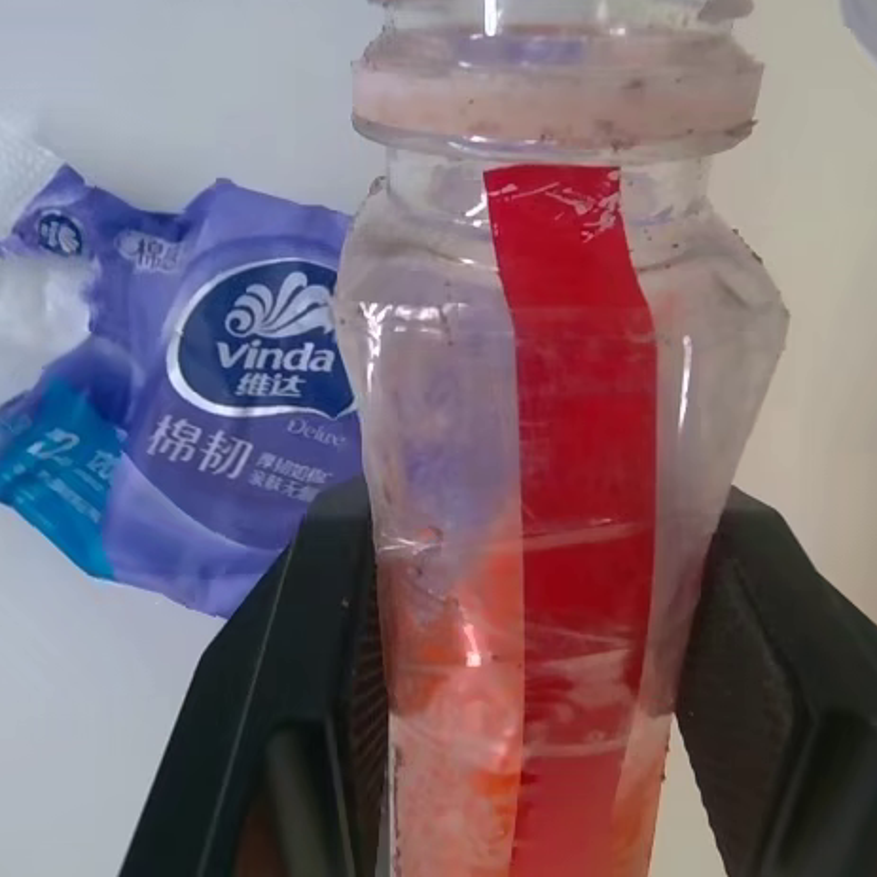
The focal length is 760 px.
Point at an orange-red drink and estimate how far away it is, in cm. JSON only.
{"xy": [463, 745], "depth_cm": 7.8}
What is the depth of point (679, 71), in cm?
6.2
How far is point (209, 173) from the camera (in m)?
0.53
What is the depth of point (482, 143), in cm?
6.4
